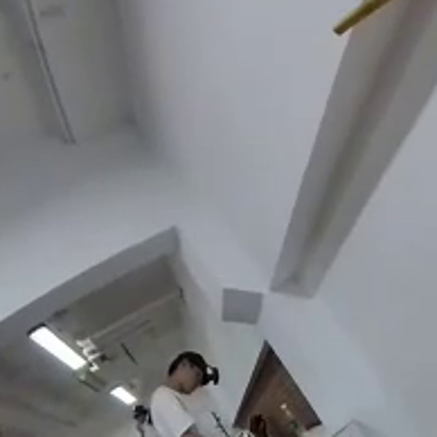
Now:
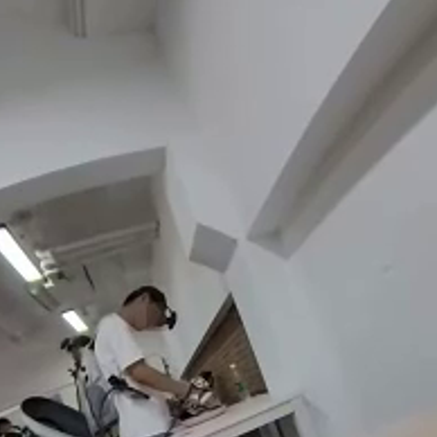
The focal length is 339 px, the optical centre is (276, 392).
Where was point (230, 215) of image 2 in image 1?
[251, 273]
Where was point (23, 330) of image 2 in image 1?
[77, 413]
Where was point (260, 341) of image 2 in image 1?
[303, 378]
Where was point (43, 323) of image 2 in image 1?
[95, 404]
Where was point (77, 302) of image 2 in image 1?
[123, 378]
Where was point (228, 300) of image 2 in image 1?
[265, 348]
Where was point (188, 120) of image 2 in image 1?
[188, 196]
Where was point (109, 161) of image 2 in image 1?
[129, 250]
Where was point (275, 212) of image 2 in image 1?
[290, 260]
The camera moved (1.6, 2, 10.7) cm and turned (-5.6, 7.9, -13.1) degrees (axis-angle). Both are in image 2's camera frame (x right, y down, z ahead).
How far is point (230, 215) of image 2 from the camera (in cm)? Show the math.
Match in image 1: (251, 273)
Lens distortion: too large to triangulate
Estimated depth ≈ 149.7 cm
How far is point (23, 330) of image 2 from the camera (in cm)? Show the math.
Match in image 1: (77, 413)
Lens distortion: too large to triangulate
Estimated depth ≈ 449.6 cm
